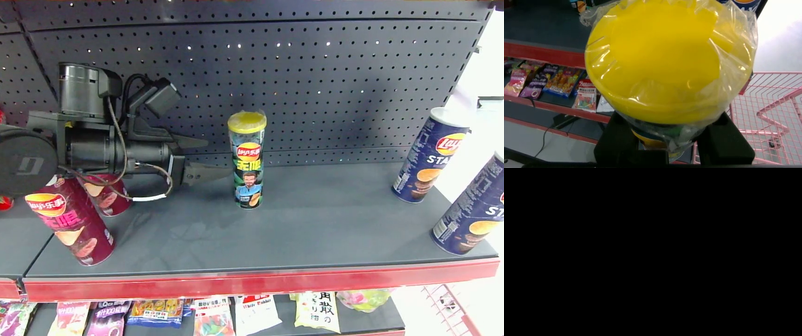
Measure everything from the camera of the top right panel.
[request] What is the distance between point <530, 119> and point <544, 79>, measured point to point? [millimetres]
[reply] 550 millimetres
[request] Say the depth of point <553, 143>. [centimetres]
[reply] 114.1 centimetres
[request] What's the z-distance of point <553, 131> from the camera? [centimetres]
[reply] 114.4 centimetres
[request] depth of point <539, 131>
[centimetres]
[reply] 119.0 centimetres
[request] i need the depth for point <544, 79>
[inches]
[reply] 33.2 inches
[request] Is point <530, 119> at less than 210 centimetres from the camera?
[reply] Yes
